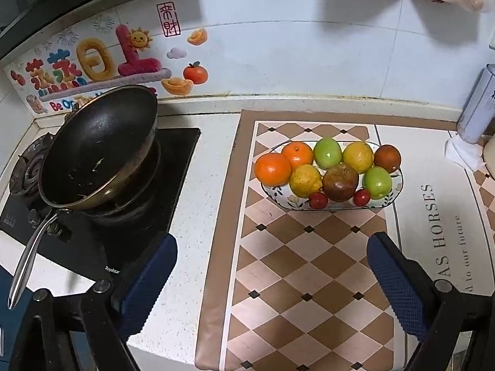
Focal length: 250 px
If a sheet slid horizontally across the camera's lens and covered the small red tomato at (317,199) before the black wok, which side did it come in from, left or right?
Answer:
right
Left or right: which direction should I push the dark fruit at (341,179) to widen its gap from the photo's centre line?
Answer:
right
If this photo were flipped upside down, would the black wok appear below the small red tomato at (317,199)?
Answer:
yes
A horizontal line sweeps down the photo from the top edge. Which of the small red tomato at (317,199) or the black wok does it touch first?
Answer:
the black wok
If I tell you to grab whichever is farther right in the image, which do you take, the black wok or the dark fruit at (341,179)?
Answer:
the dark fruit
